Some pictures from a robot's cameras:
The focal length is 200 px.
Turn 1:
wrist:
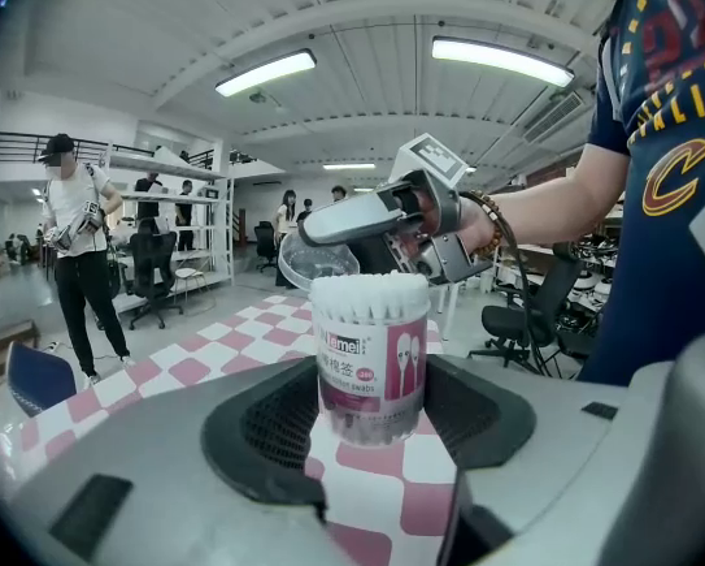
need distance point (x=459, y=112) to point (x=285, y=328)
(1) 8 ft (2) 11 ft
(2) 11 ft
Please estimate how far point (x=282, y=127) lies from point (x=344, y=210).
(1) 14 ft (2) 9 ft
(1) 14 ft
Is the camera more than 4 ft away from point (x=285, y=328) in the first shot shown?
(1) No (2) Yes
(1) No
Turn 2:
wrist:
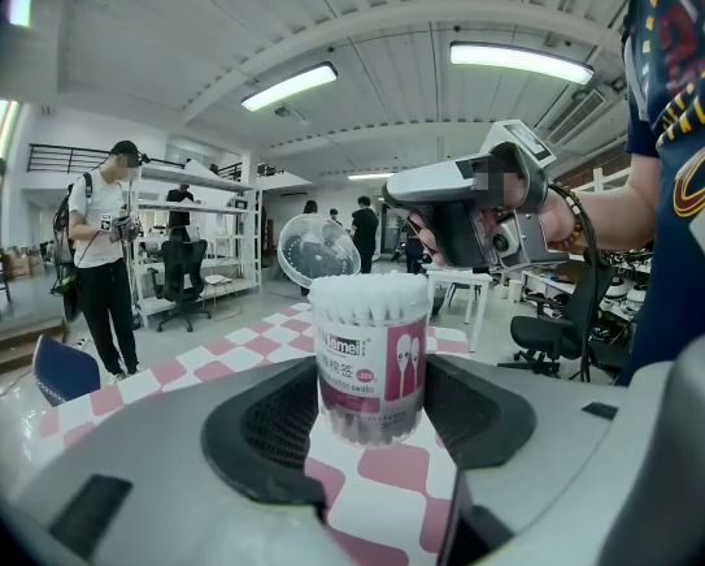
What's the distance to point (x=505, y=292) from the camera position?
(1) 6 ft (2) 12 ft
(2) 12 ft
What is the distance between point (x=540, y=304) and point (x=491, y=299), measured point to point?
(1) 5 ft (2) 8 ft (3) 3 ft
(2) 8 ft
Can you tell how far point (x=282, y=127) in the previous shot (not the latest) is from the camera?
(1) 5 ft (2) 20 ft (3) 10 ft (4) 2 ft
(3) 10 ft
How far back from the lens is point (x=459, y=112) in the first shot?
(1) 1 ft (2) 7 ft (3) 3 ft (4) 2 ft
(2) 7 ft
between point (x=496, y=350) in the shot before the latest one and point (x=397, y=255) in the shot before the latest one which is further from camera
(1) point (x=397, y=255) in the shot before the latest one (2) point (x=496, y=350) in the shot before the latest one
(2) point (x=496, y=350) in the shot before the latest one
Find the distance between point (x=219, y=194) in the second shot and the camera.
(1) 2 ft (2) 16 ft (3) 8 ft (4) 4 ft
(2) 16 ft
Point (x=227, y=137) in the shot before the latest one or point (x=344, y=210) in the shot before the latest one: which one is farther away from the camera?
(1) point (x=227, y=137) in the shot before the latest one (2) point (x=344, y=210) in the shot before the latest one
(1) point (x=227, y=137) in the shot before the latest one
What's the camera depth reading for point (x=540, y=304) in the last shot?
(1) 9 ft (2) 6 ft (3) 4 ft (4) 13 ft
(3) 4 ft
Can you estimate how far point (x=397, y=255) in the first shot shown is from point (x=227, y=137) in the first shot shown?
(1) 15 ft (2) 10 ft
(1) 15 ft
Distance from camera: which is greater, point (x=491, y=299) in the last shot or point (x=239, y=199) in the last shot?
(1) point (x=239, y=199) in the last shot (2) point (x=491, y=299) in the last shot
(2) point (x=491, y=299) in the last shot
